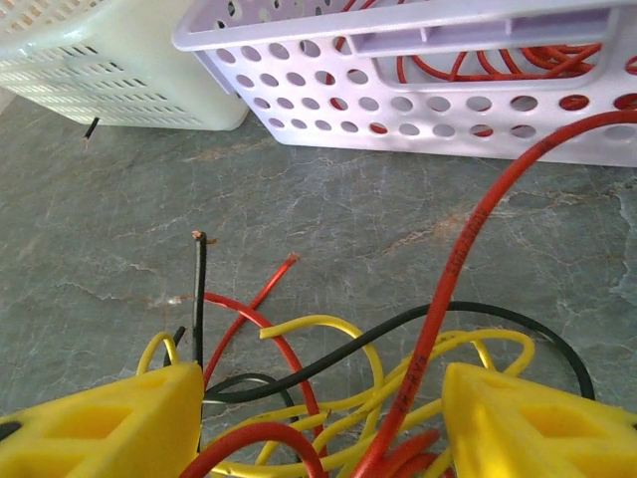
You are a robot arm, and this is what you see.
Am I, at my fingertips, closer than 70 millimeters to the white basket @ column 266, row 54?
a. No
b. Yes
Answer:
a
